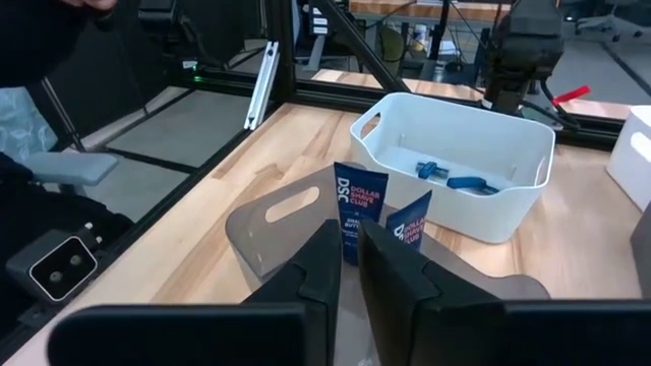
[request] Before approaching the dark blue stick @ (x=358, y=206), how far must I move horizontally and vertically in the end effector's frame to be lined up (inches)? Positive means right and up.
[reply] (0.7, -2.4)
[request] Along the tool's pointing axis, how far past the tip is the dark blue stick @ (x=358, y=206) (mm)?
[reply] 155
